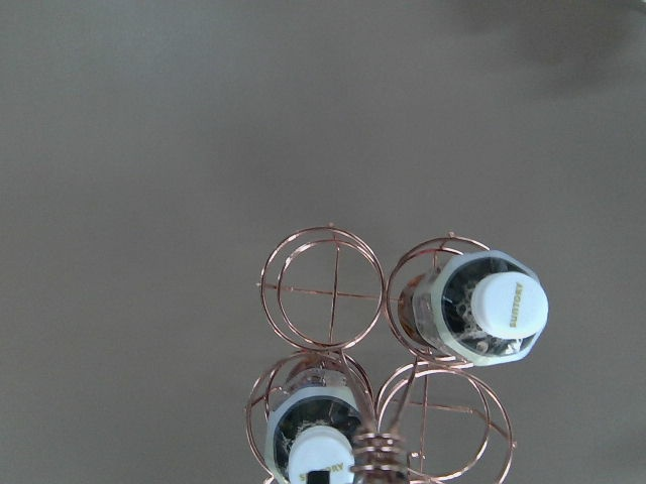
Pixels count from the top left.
> How far from the camera would you say the spot at pixel (411,128) is? No need to be exact. Use a full sentence.
The spot at pixel (411,128) is at a depth of 524 mm.
> How far from the camera would you say the spot at pixel (15,39) is? No need to be exact. Use a full sentence.
The spot at pixel (15,39) is at a depth of 560 mm.
> How far from the camera would you say the spot at pixel (478,444) is? No need to be exact. Use a full sentence.
The spot at pixel (478,444) is at a depth of 497 mm.
> How far from the camera would you say the spot at pixel (434,422) is? No need to be exact. Use a full sentence.
The spot at pixel (434,422) is at a depth of 504 mm.
> How far from the camera would you say the spot at pixel (431,101) is? No need to be exact. Use a full sentence.
The spot at pixel (431,101) is at a depth of 523 mm.
> How far from the camera would you say the spot at pixel (531,250) is? No need to be exact. Use a full sentence.
The spot at pixel (531,250) is at a depth of 504 mm.
> Estimate how far from the lens the spot at pixel (26,201) is. No need to be exact. Use a full sentence.
The spot at pixel (26,201) lies at roughly 547 mm from the camera.
